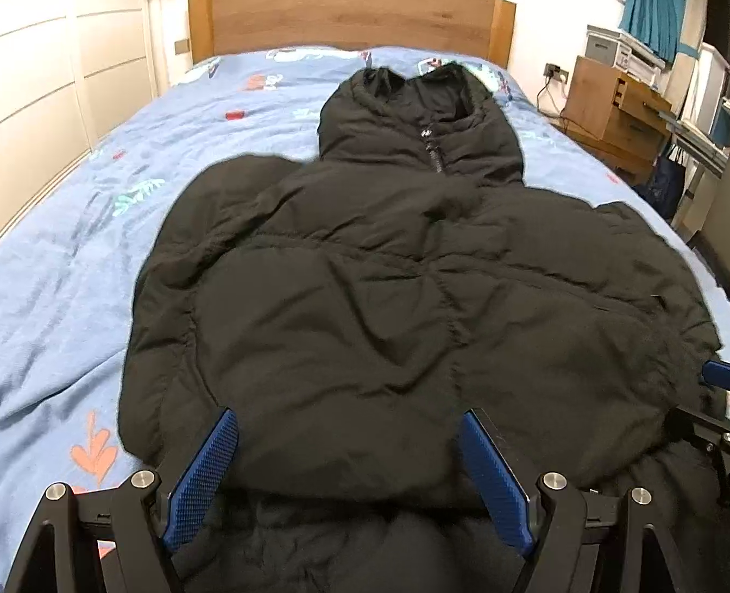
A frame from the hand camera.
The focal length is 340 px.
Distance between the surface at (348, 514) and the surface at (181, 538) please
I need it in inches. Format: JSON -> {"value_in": 3.6}
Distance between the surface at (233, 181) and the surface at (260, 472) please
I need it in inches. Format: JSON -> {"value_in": 7.6}
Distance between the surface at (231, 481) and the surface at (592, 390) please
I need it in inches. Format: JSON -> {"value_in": 6.8}
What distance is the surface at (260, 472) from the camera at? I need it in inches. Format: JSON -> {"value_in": 4.4}
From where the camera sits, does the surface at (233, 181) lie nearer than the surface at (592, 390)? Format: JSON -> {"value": false}
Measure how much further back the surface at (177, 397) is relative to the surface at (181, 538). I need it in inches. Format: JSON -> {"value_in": 2.9}
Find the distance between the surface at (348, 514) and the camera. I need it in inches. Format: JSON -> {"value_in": 5.0}
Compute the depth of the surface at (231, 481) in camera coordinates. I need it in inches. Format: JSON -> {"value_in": 4.6}
